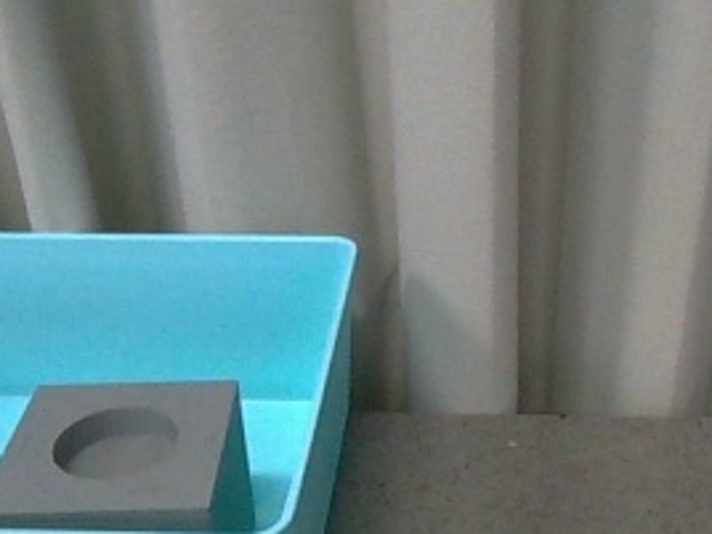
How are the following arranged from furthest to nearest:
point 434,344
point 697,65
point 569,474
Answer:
point 434,344 > point 569,474 > point 697,65

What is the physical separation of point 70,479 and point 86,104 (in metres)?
0.23

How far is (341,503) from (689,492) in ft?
0.57

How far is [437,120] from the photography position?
52.3 cm

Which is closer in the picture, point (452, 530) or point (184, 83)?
point (452, 530)

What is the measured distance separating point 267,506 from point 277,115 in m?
0.20

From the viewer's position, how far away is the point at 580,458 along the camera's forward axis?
0.55 m

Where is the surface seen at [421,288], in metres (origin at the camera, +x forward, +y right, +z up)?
(0.573, 0.036, -0.012)

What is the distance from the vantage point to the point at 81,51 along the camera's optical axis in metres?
0.56

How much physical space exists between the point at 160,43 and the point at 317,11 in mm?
79

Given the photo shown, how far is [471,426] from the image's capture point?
1.889 ft

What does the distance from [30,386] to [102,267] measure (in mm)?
92

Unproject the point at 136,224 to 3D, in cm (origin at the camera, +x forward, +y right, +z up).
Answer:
(61.5, -12.2, 2.3)

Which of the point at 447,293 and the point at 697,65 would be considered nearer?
the point at 697,65

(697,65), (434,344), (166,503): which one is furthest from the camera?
(434,344)

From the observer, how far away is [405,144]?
0.54 meters

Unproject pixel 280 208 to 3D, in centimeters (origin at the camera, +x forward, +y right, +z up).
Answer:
(57.9, -4.0, 3.0)

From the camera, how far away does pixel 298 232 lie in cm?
58.8

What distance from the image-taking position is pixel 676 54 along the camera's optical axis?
49.8 centimetres

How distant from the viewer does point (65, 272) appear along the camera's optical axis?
58.0cm

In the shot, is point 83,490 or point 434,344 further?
point 434,344

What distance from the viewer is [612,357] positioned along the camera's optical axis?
0.59 m

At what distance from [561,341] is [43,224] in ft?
0.96
